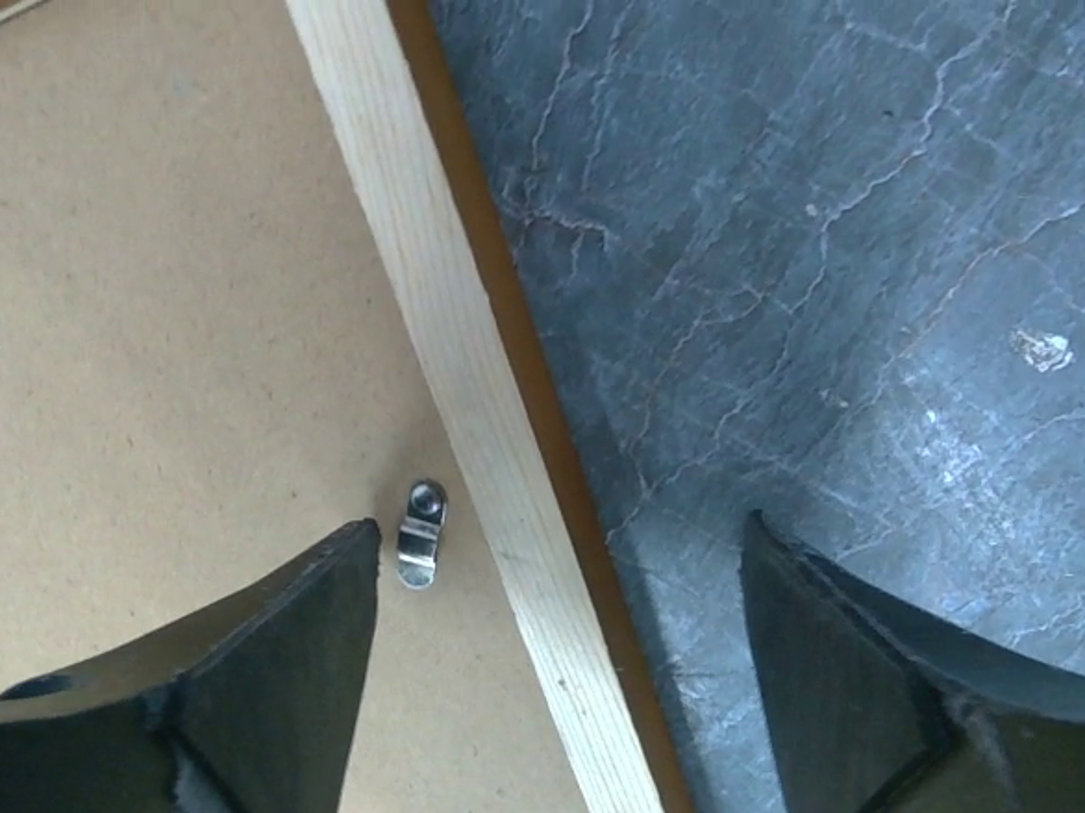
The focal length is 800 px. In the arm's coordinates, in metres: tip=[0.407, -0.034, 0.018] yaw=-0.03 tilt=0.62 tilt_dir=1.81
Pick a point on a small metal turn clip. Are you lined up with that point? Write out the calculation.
Small metal turn clip: at (426, 499)
Where the gripper would land if it went straight down: (559, 537)
Error right in the picture ≈ -0.026 m
Error up in the picture ≈ 0.005 m
Picture right, in the arm's axes = (cos(yaw), sin(yaw)) = (cos(-0.03), sin(-0.03)) = (1.000, -0.030)
Picture up, in the arm's axes = (-sin(yaw), cos(yaw)) = (0.030, 1.000)
Move = error right × picture right + error up × picture up = -0.026 × (1.000, -0.030) + 0.005 × (0.030, 1.000) = (-0.026, 0.006) m
New position = tip + move = (0.407, -0.034) + (-0.026, 0.006) = (0.381, -0.028) m
Length of the move = √((-0.026)² + 0.006²) = 0.027 m
Lined up (within 0.02 m)? 0.027 ≥ 0.02, so no
